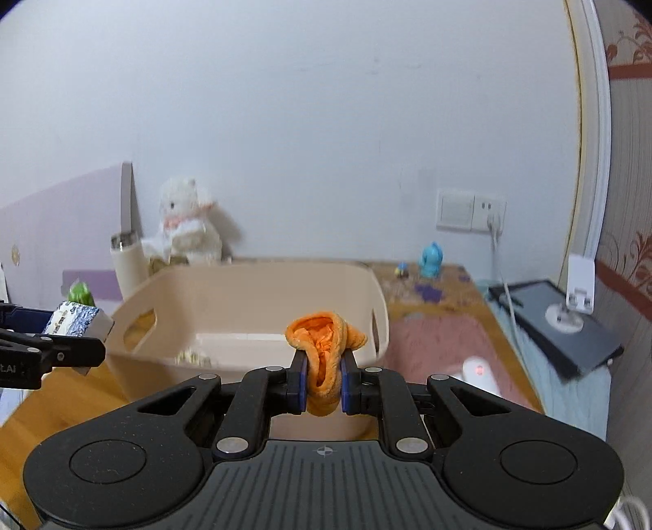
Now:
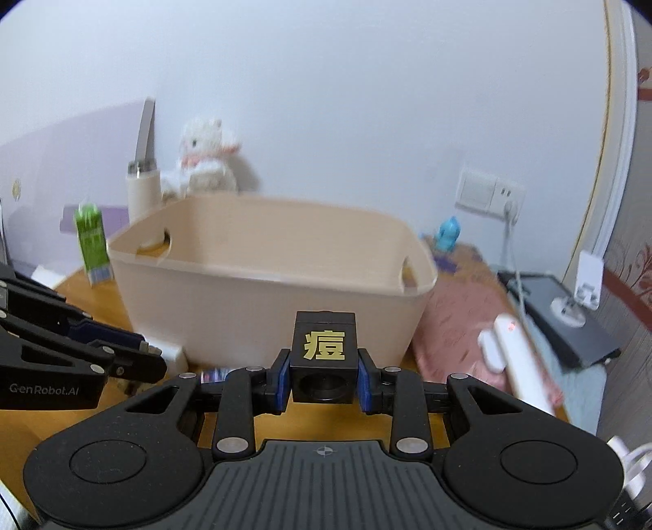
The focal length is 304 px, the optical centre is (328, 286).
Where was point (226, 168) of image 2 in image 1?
[207, 225]
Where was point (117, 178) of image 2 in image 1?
[108, 242]
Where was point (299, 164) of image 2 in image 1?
[276, 210]
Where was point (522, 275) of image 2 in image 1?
[513, 287]
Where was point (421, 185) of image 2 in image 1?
[399, 214]
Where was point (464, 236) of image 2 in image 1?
[449, 257]
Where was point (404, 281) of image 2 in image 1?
[373, 335]
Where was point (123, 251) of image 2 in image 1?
[114, 338]
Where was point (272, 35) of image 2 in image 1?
[231, 84]
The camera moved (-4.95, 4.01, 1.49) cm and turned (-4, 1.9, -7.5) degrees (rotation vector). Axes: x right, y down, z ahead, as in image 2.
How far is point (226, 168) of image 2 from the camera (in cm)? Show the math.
In image 1: (207, 225)
Lens distortion: too large to triangulate
Estimated depth ~ 59.6 cm
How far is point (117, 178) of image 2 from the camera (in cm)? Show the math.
In image 1: (108, 242)
Lens distortion: too large to triangulate
Estimated depth ~ 61.3 cm
